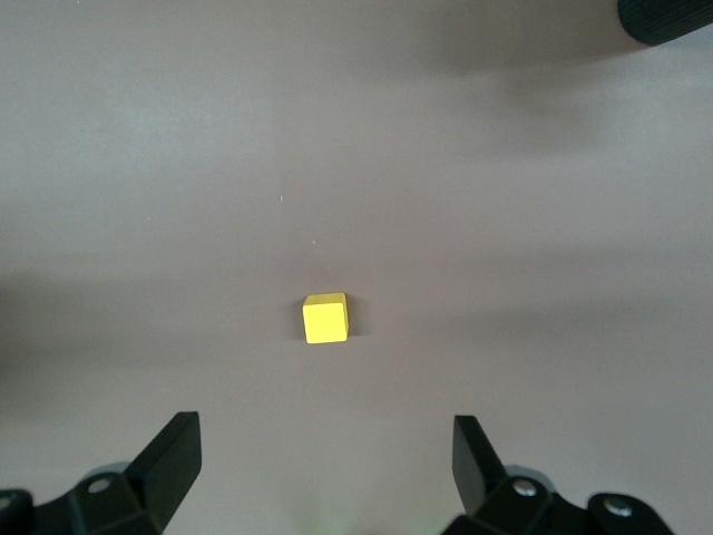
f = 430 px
| farther from camera (point (531, 98) vs point (91, 421)) | Point (91, 421) |
| viewer distance to point (381, 137) | 51.6 cm |
| range delta point (662, 370) minus point (443, 41) | 8.0 cm |
| point (448, 342) z-depth | 57.2 cm |
| spatial distance point (576, 70) to point (443, 41) | 15.8 cm |
| point (576, 70) z-depth | 49.5 cm |
